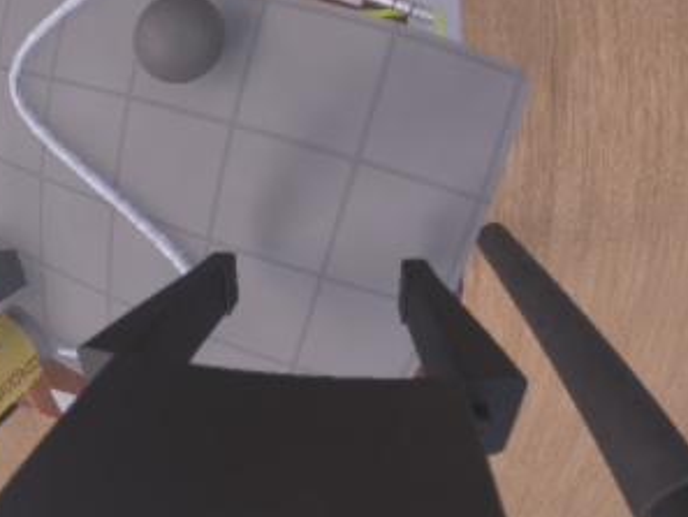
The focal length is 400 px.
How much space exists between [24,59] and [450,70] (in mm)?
235

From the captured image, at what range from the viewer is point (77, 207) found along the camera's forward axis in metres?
0.190

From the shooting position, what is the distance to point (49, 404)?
0.875 feet

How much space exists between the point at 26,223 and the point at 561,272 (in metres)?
1.150

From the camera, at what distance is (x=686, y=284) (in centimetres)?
99.7

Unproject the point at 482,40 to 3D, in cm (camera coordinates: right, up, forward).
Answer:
(33.4, 50.2, 79.3)

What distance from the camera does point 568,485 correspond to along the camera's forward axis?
1396 mm

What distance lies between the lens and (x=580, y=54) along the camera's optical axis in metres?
0.778

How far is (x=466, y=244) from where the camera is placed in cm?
18.2

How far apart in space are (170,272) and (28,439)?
8.187 ft

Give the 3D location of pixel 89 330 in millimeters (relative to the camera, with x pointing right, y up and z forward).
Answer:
(-168, -53, 224)

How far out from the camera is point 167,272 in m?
0.200

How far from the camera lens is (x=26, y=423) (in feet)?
5.151

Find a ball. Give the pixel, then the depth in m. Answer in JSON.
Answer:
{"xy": [179, 38], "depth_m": 0.120}
